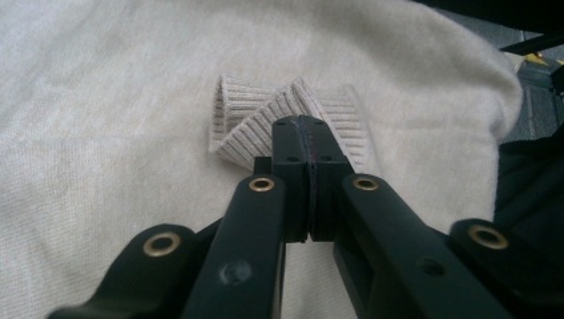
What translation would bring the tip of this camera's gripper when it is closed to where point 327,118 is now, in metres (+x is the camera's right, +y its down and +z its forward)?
(0.015, -0.013, 0.017)

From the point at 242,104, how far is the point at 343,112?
0.047 m

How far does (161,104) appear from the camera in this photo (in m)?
0.136

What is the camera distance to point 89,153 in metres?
0.122

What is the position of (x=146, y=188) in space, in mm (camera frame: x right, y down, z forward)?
(-56, 11, 118)

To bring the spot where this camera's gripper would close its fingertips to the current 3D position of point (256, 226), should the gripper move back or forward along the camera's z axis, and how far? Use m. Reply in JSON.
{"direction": "back", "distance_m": 0.044}

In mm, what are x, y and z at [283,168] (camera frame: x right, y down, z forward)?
(0, 2, 86)

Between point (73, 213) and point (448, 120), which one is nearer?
point (73, 213)

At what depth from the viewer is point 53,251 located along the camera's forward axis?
0.103 meters

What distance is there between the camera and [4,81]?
134 mm

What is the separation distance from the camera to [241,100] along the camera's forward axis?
0.120 m

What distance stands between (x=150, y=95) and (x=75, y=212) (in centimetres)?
6.0

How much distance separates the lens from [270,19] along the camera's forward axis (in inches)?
6.41

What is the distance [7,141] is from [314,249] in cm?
13.6

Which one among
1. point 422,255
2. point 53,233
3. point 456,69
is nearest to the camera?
point 422,255

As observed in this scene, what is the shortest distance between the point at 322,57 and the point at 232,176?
0.280 feet

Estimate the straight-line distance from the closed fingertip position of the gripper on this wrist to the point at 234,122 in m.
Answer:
0.030

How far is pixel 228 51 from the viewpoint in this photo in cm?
15.2

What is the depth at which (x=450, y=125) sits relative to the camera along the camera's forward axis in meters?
0.146

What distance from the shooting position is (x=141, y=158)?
12.3cm

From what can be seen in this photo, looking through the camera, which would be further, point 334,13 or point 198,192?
point 334,13

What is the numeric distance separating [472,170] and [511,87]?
0.198 ft

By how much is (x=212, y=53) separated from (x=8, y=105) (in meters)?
0.094

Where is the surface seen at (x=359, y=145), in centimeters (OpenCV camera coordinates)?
(3.4, -0.6, 12.7)

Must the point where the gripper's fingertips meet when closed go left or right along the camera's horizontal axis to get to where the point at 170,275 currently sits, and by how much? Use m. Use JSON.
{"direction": "left", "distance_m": 0.026}

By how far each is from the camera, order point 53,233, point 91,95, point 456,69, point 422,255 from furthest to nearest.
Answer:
1. point 456,69
2. point 91,95
3. point 53,233
4. point 422,255
